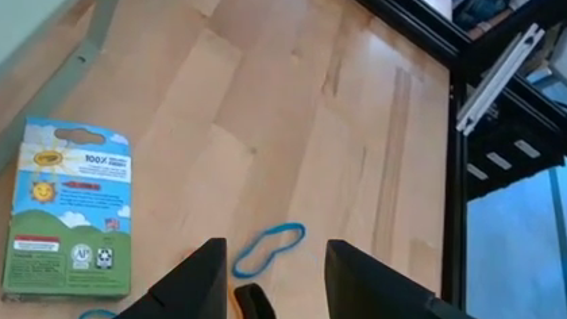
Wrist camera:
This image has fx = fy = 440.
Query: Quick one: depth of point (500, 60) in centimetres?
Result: 59.8 cm.
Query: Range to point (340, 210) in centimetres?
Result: 42.3 cm.
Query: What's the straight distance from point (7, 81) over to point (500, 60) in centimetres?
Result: 56.6 cm.
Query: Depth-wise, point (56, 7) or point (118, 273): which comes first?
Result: Point (56, 7).
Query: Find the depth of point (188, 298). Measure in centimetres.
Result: 7.0 cm.
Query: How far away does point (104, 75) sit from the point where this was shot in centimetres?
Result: 34.6 cm.
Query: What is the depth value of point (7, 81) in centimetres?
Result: 29.9 cm.
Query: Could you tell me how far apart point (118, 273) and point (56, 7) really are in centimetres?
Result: 15.5 cm.
